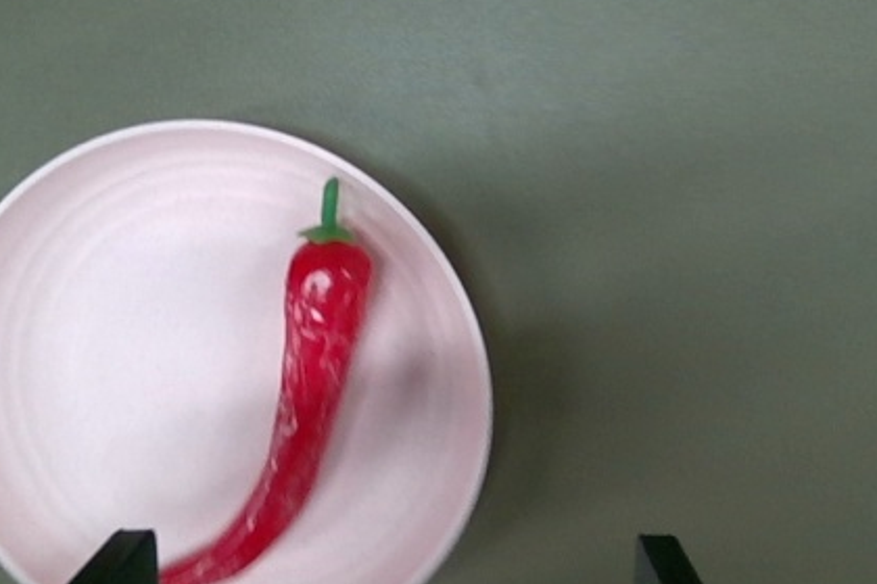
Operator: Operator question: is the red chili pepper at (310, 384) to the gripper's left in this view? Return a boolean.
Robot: true
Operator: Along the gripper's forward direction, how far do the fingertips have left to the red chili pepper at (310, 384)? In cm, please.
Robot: roughly 12.2 centimetres
